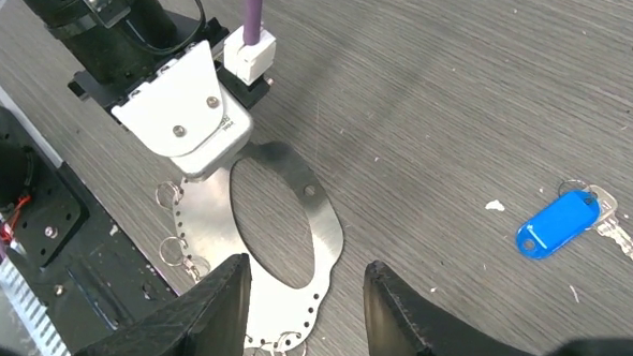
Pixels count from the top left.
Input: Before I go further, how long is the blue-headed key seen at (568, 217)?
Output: 49 mm.
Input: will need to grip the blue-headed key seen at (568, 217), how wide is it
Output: 22 mm.
